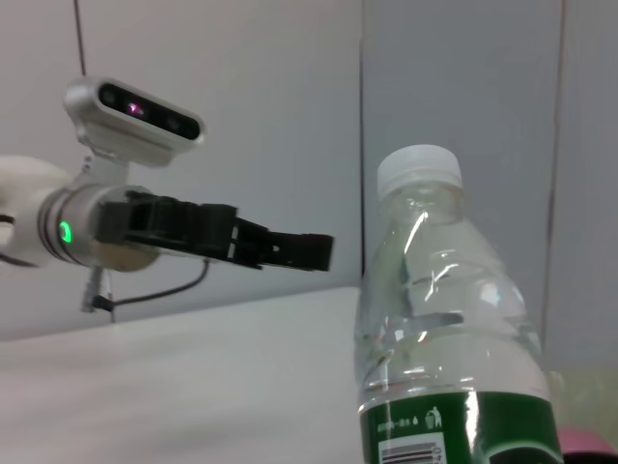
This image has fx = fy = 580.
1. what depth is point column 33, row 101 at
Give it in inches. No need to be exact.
approx. 29in
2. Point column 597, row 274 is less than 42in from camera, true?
yes
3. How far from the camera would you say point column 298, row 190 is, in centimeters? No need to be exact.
approx. 90cm
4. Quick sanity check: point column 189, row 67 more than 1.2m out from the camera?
no
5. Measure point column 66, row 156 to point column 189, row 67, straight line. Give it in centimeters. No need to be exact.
approx. 20cm
